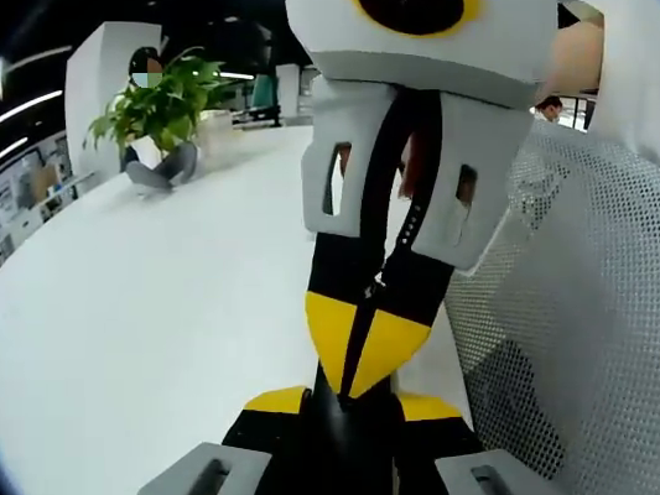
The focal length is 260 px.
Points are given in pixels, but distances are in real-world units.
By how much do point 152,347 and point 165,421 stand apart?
61mm

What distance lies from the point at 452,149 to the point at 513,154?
21 mm

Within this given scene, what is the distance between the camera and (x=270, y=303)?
184 mm

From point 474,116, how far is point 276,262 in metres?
0.19

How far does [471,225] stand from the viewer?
7.5 cm

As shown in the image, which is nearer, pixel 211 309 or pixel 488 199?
pixel 488 199

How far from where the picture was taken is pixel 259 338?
0.514 feet

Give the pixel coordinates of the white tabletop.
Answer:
[169, 313]

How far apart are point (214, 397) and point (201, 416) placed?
1.4cm

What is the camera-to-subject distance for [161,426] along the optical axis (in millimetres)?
97

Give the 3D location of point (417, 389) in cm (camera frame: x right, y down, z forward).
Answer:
(4.6, 7.6, 12.0)

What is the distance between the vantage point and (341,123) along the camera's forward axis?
0.09 m

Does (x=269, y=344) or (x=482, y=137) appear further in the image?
(x=269, y=344)

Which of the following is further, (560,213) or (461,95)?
(560,213)

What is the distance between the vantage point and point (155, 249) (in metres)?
0.26

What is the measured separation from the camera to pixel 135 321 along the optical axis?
0.540ft

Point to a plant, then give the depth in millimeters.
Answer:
[156, 115], 421 millimeters

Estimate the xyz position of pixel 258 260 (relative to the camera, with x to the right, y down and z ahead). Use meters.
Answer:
(-0.065, 0.011, 0.232)

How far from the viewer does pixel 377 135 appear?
0.08 metres
